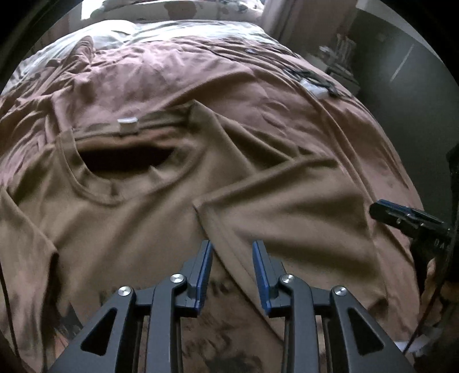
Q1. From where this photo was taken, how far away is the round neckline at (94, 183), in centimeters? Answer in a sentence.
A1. The camera is separated from the round neckline at (94, 183) by 13.6cm.

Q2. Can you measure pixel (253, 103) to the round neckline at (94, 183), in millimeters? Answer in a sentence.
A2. The real-world distance between pixel (253, 103) and the round neckline at (94, 183) is approximately 220mm.

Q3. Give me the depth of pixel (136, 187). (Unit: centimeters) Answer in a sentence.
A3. Pixel (136, 187) has a depth from the camera of 14.6cm.

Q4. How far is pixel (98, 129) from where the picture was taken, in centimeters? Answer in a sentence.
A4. Pixel (98, 129) lies at roughly 15.5cm from the camera.

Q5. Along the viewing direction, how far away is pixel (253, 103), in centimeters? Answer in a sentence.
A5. Pixel (253, 103) lies at roughly 21.9cm from the camera.

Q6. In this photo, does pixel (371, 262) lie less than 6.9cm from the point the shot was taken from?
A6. no

